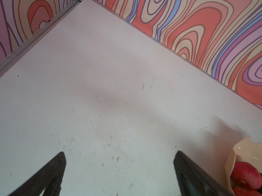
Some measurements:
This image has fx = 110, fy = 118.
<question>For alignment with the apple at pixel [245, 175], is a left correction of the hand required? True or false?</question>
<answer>False</answer>
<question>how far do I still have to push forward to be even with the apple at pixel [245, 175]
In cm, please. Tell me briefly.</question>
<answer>Roughly 10.2 centimetres ahead of the tips.</answer>
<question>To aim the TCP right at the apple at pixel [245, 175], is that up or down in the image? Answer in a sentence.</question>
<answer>Shift down.</answer>
